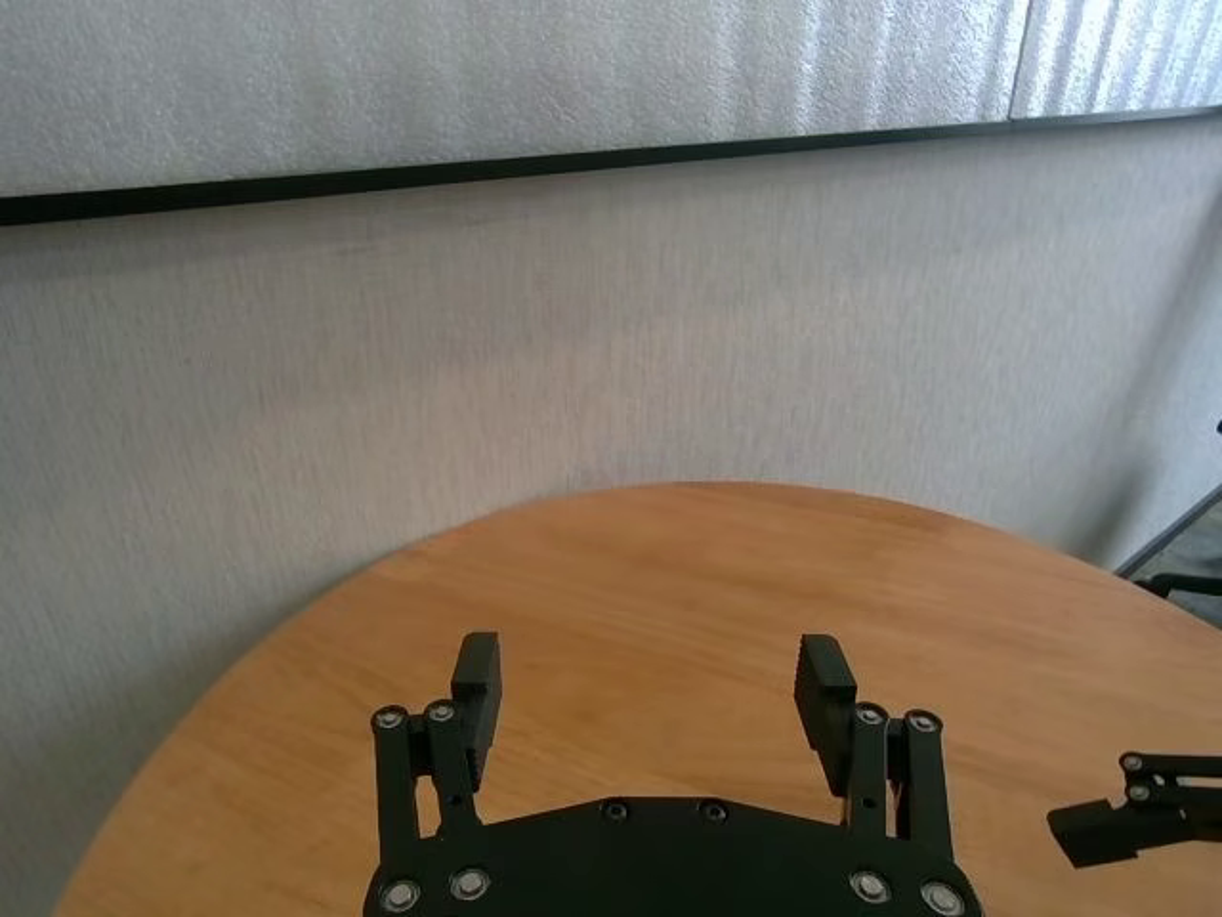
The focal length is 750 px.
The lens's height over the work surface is 0.288 meters.
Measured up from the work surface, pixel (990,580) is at 0.000 meters.
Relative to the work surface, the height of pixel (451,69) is 0.296 meters.
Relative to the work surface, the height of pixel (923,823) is 0.181 meters.
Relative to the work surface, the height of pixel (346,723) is 0.000 meters.
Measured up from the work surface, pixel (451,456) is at 0.056 meters.
